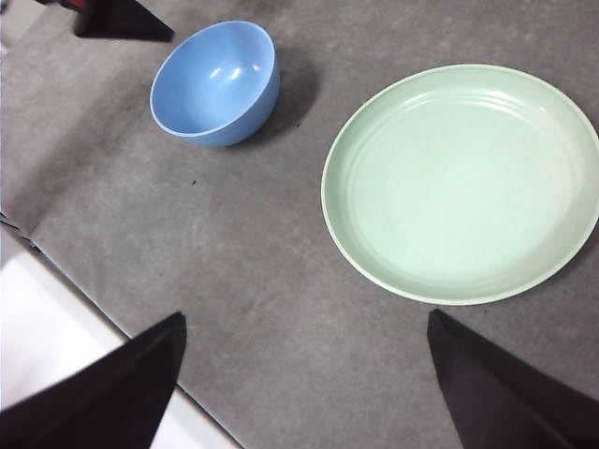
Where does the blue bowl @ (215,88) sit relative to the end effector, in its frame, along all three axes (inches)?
4.0 in left, 1.6 in up and 15.4 in forward.

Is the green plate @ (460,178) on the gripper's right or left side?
Right.

